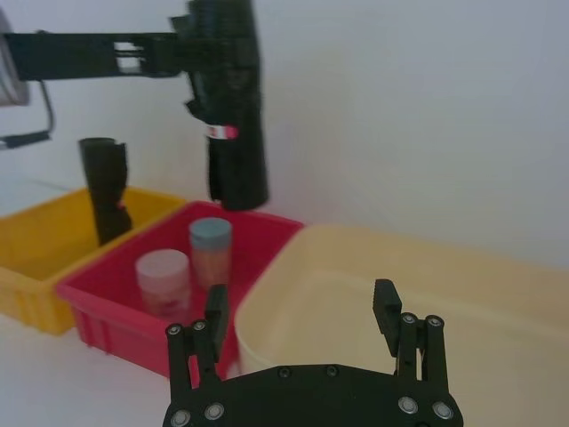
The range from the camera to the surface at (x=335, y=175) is 502 mm.
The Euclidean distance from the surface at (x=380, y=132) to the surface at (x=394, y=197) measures 92 mm.
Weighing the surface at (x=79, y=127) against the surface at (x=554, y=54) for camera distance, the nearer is the surface at (x=554, y=54).
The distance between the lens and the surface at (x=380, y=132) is 454 mm.
